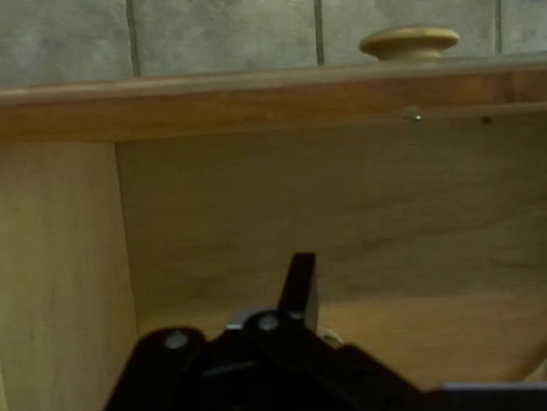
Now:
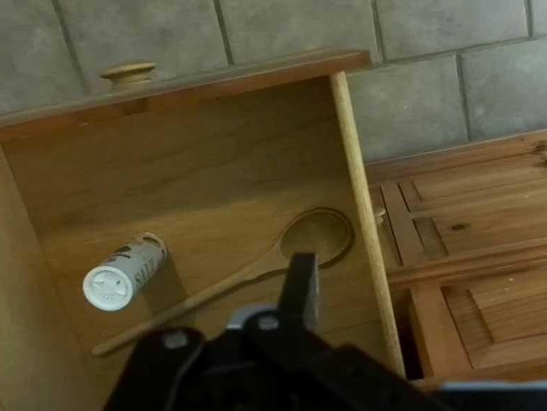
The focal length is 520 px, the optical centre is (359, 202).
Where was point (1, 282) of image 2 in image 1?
[85, 401]
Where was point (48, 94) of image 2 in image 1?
hidden
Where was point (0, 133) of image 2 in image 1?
[228, 100]
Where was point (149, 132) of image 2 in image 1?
[367, 161]
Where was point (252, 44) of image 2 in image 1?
hidden
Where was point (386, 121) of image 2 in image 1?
hidden
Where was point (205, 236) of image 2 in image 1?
[416, 344]
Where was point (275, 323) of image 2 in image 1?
on the gripper
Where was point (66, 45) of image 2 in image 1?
[131, 64]
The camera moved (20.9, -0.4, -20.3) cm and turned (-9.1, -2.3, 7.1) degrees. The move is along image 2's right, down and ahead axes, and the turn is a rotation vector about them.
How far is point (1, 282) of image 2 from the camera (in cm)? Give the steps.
In image 1: (85, 401)
Lens distortion: small
Corrected for the turn = (85, 401) rotated by (9.1, 2.3, -7.1) degrees = (144, 337)
Parallax in x = 144 - 1 = 143 px
Pixels from centre = 144 - 359 = -215 px
Depth = (focal length * move right - pixels from centre * move ahead) / parallax = (520 * 20.9 - (-215) * (-20.3)) / 143 = (10868 - 4364.5) / 143 = 6503.5 / 143 = 45.5 cm
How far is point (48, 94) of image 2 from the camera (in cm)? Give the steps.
In image 1: hidden, so can't triangulate
Depth ≈ 108.1 cm
